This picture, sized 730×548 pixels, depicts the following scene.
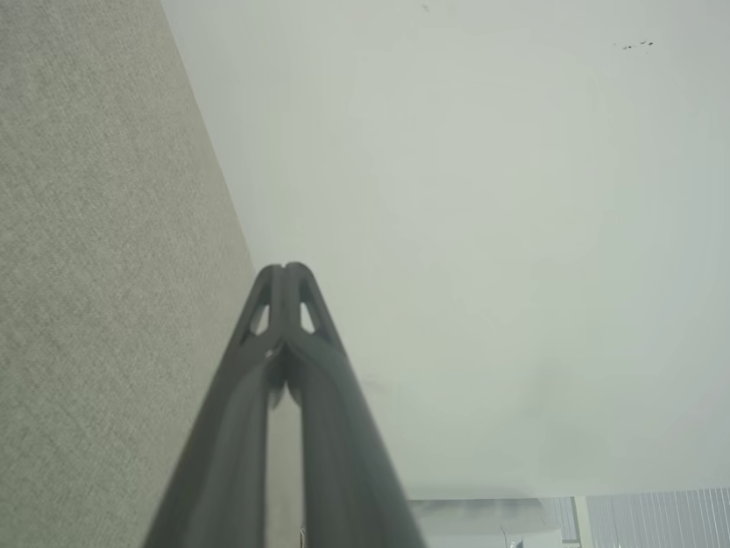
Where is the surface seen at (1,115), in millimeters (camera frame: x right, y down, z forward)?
(-147, -64, 150)

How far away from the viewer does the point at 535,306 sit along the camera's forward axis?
33.57 inches

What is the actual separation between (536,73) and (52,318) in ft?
2.03

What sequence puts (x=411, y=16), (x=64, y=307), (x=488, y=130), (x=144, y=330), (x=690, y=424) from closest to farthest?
(x=64, y=307), (x=144, y=330), (x=411, y=16), (x=488, y=130), (x=690, y=424)

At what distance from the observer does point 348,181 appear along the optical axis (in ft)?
2.16

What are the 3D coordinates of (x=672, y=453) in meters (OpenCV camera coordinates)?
(0.726, 0.426, 1.127)

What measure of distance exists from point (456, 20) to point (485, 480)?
1.14 metres

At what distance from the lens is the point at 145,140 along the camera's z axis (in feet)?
0.86

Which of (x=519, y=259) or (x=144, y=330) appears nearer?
(x=144, y=330)

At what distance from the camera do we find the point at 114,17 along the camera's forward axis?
0.794ft

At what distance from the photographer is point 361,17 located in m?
0.52

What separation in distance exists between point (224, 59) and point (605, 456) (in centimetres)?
121.4

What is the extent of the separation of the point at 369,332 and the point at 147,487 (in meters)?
0.65

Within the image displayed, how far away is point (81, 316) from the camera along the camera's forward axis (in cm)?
18.8

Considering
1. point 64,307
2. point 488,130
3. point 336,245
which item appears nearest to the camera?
point 64,307

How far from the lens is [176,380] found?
271 mm

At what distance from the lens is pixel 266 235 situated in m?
0.71

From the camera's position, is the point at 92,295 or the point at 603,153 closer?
the point at 92,295

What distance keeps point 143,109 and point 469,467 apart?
1.21 metres

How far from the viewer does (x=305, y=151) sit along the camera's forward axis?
622 millimetres

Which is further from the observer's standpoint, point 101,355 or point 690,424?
point 690,424

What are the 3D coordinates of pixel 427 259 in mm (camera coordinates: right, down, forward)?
(105, -26, 764)

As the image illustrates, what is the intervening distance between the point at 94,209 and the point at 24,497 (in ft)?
0.43
